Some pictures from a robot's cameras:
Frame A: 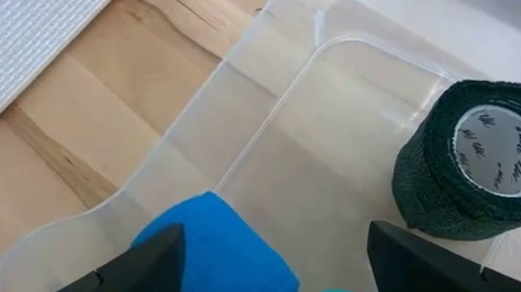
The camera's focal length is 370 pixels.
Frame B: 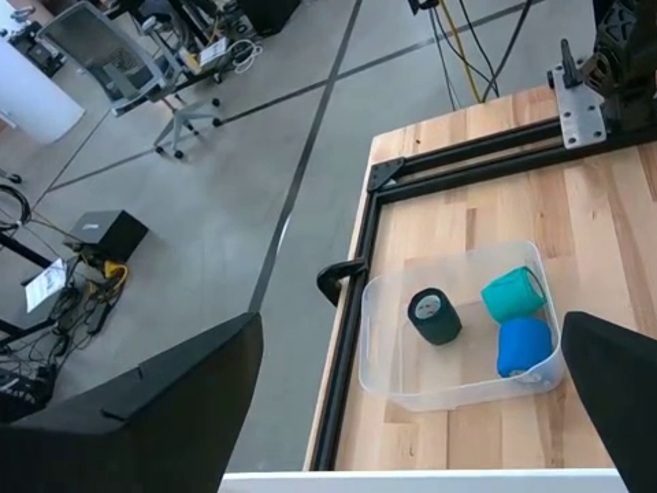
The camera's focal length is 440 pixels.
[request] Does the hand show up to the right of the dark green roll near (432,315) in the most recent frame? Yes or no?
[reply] no
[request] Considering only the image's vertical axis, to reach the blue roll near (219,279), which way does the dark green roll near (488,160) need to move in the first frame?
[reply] down
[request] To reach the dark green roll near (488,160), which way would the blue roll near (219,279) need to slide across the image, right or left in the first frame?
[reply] right
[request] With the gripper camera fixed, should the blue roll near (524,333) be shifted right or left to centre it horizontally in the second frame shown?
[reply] left
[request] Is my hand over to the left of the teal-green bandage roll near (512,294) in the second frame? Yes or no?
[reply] yes
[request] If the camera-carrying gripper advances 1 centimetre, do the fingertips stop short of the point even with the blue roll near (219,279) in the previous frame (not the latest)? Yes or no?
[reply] yes
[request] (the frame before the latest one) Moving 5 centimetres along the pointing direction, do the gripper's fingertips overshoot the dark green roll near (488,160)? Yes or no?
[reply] yes
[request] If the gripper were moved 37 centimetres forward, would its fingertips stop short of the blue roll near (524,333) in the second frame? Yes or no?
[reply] no
